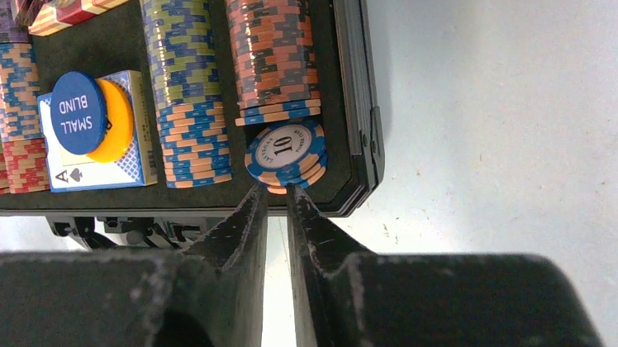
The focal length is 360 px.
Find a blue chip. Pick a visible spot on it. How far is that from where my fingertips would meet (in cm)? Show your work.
Where the fingertips would meet: at (276, 191), depth: about 14.9 cm
Blue chip: at (78, 107), depth: about 20.4 cm
Ahead = object depth - fingertip depth = 20.4 - 14.9 = 5.5 cm
Right of the fingertips: about -11.5 cm
Down from the fingertips: about -4.2 cm
Total distance = sqrt(ahead^2 + right^2 + down^2) = sqrt(5.5^2 + (-11.5)^2 + (-4.2)^2) = 13.4 cm
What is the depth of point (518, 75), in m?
0.165
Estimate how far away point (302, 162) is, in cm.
15.4
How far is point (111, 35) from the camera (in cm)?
21.1
